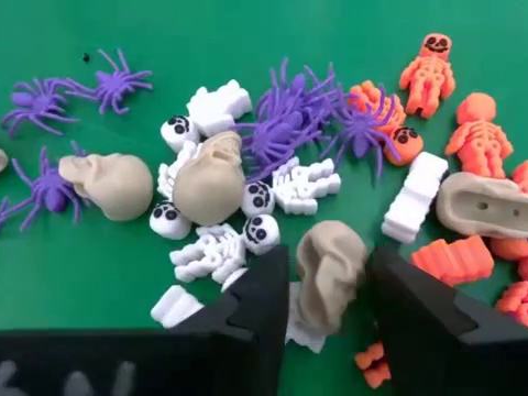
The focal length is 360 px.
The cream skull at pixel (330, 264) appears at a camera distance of 10 centimetres.
